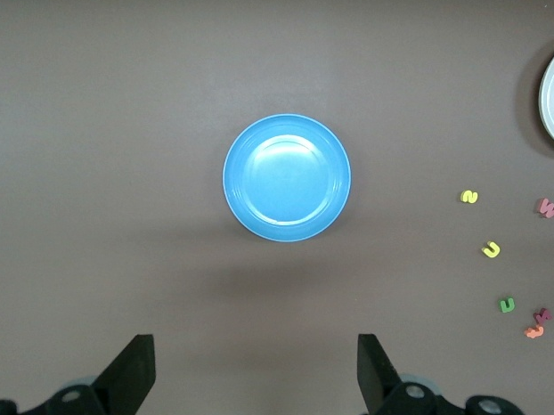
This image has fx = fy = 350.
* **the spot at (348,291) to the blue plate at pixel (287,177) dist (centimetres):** 22
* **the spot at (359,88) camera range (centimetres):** 54
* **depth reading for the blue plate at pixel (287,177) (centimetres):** 55
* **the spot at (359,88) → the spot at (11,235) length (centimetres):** 60
